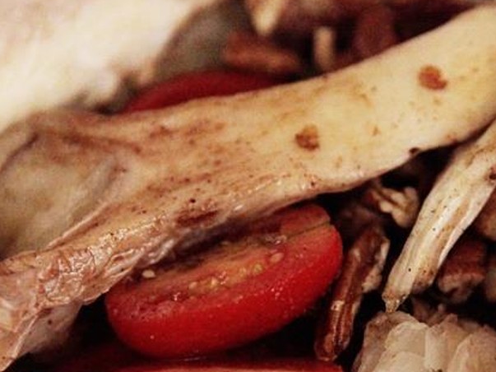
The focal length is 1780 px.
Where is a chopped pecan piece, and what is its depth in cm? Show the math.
Location: (351, 290)
Edge pixels: (322, 359), (381, 223)
Size in pixels = √((381 - 322)² + (359 - 223)²) = 148 px
Actual size ≈ 1.9 cm
Depth = focal length × actual size / size in pixels = 1780 × 1.9 / 148 = 22.9 cm
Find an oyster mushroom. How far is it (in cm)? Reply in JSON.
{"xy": [205, 169], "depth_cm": 22.9}
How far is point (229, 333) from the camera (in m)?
0.221
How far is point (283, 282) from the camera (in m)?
0.220
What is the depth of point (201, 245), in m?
0.229
